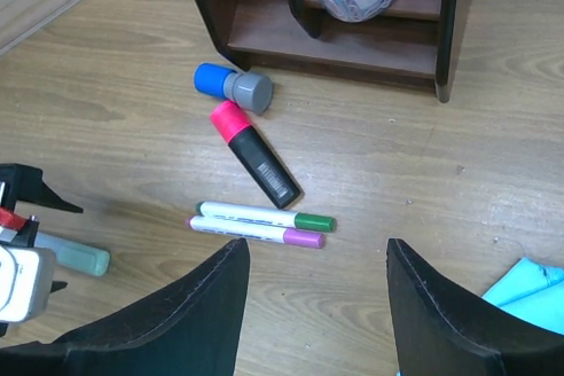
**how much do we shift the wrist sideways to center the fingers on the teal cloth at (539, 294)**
14.5 cm right

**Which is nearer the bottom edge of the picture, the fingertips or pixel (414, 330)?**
pixel (414, 330)

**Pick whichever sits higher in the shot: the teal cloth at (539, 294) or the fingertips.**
the fingertips

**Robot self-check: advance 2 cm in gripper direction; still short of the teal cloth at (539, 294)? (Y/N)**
Y

